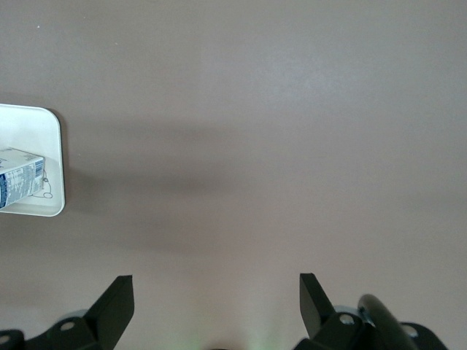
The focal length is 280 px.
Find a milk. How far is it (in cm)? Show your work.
Location: (22, 182)
Edge pixels: (22, 151), (22, 199)
Apparent span = 199 - 151 = 48 px
True span: about 9.3 cm
Distance from the camera = focal length * true span / apparent span = 280 * 9.3 / 48 = 54.2 cm
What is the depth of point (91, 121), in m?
0.532
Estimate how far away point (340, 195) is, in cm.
55.7
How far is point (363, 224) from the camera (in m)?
0.571
